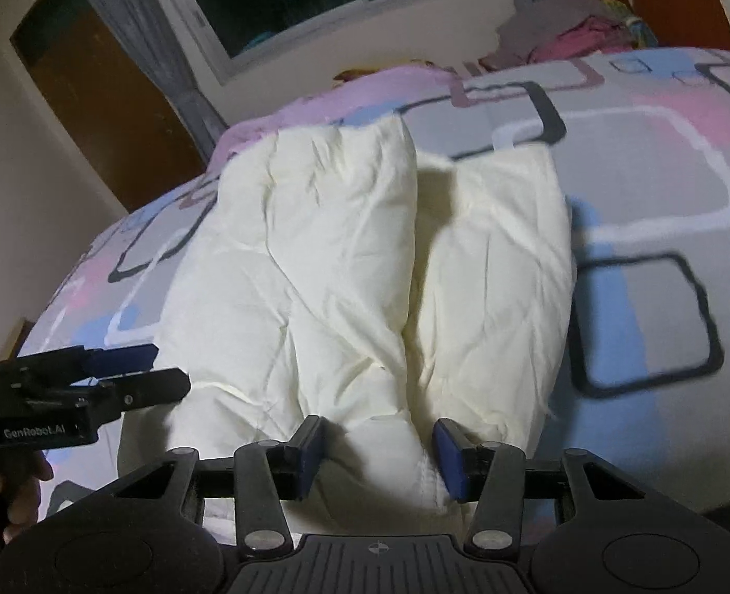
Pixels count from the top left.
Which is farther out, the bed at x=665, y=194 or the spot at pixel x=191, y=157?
The spot at pixel x=191, y=157.
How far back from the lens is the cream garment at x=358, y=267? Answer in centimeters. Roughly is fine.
18 centimetres.
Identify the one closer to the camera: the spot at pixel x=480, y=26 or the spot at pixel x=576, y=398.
The spot at pixel x=576, y=398.
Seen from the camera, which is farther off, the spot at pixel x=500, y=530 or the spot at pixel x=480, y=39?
The spot at pixel x=480, y=39.
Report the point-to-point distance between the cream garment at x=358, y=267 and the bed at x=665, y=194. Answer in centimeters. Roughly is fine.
31 centimetres.
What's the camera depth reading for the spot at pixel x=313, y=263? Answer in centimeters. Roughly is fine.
19 centimetres.
